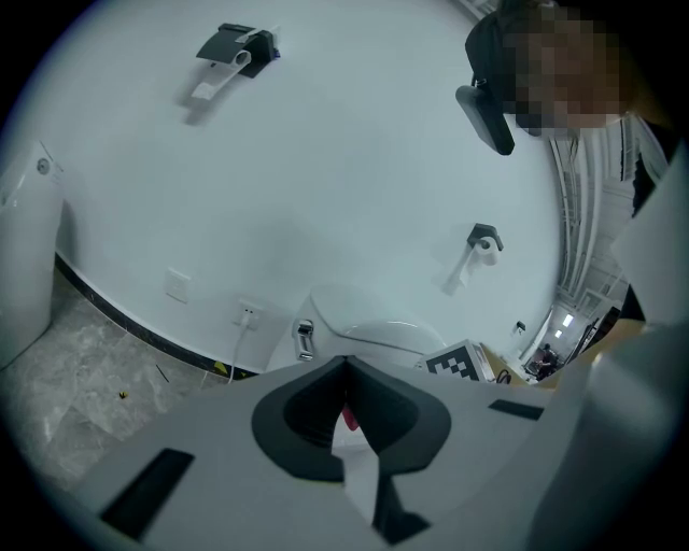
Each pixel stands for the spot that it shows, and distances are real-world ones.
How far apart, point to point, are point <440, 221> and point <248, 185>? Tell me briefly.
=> Roughly 64.3 cm in a straight line.
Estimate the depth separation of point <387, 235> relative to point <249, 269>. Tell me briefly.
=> 7.0 cm more distance.
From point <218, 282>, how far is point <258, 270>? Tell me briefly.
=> Around 13.9 cm, point to point.
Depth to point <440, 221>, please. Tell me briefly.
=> About 54.0 cm.
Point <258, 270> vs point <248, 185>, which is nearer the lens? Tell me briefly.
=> It's point <248, 185>.
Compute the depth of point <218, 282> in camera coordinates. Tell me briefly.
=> I'd say 42.5 cm.
